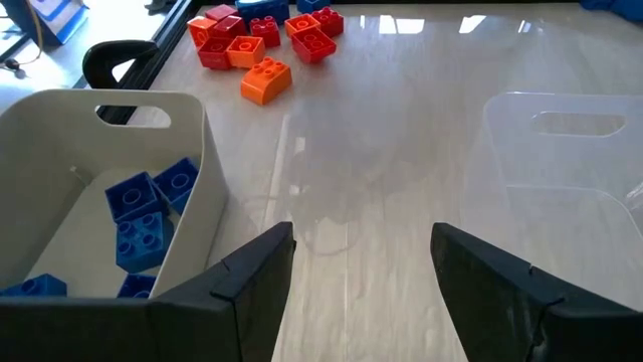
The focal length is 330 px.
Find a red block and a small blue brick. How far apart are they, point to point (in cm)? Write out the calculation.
Red block: at (264, 29), depth ≈ 38.5 cm
Small blue brick: at (144, 234), depth ≈ 22.0 cm
Difference in the image plane ≈ 22.4 cm
Depth difference = 38.5 - 22.0 = 16.5 cm
Straight-line distance = √(difference in the image plane² + depth difference²) = √(22.4² + 16.5²) = 27.8 cm
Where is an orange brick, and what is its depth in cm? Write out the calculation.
Position in the image: (266, 80)
Opposite edges: (245, 97), (285, 64)
Span in pixels = √((285 - 245)² + (97 - 64)²) = 52 px
Physical span ≈ 5.2 cm
Depth = focal length × physical span / span in pixels = 330 × 5.2 / 52 = 33.0 cm
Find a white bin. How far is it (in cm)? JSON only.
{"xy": [70, 155], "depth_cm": 25.4}
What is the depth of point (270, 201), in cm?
26.2
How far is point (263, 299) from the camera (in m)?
0.076
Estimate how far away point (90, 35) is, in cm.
220.1
